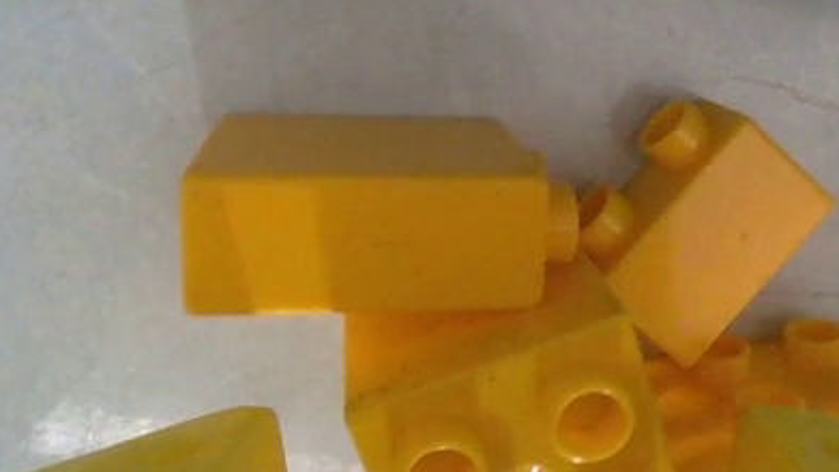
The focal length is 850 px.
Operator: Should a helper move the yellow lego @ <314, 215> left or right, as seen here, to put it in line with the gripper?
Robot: right
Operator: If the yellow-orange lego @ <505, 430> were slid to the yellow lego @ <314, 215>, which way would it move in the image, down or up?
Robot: up
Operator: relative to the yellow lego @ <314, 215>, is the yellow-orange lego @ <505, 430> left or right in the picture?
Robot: right
